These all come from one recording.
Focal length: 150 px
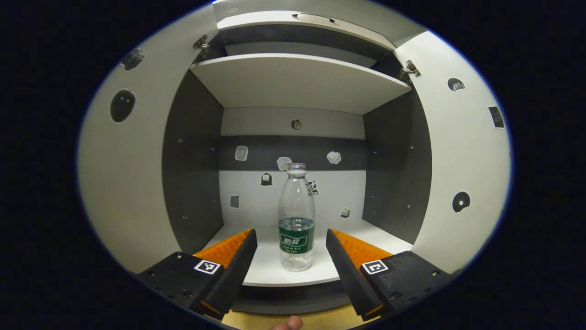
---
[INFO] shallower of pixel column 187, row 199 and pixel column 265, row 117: pixel column 187, row 199
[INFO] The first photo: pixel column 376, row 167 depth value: 0.423 m
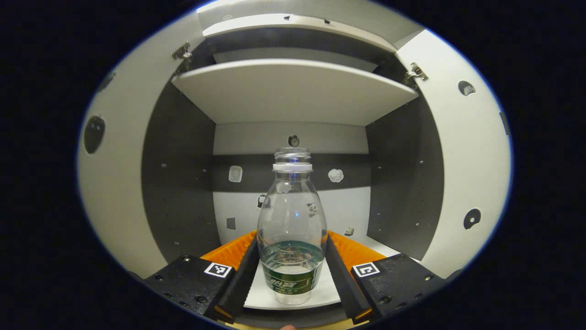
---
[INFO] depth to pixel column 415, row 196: 0.239 m
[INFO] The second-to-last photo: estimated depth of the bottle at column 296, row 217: 0.213 m
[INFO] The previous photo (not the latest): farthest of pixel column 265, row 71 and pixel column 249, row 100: pixel column 249, row 100
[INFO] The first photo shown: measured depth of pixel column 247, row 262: 0.101 m
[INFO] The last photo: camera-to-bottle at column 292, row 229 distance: 0.101 m
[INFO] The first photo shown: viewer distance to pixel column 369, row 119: 0.445 m
